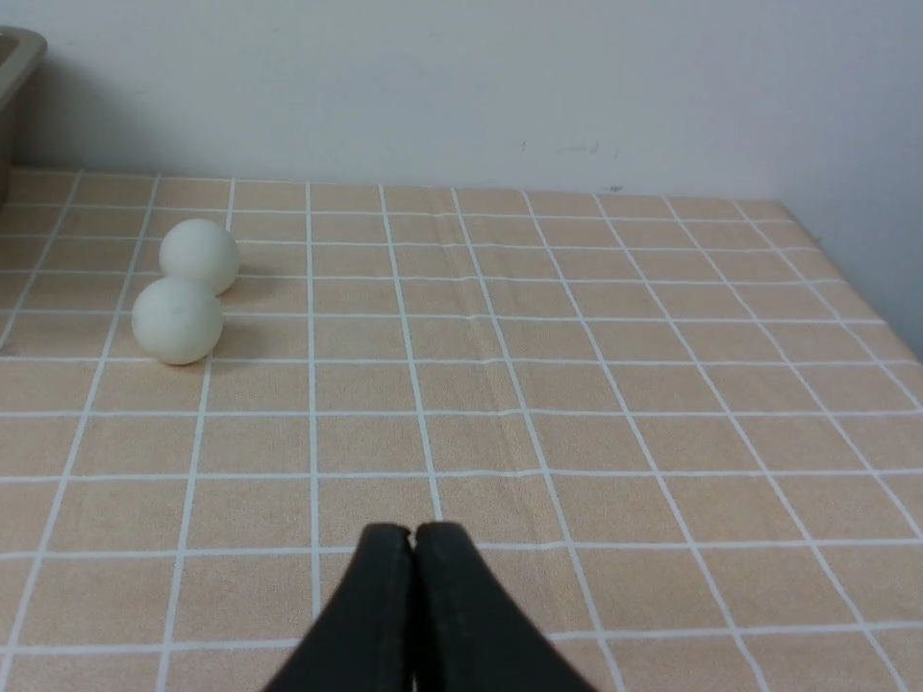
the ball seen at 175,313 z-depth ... 0.38 m
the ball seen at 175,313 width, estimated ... 0.04 m
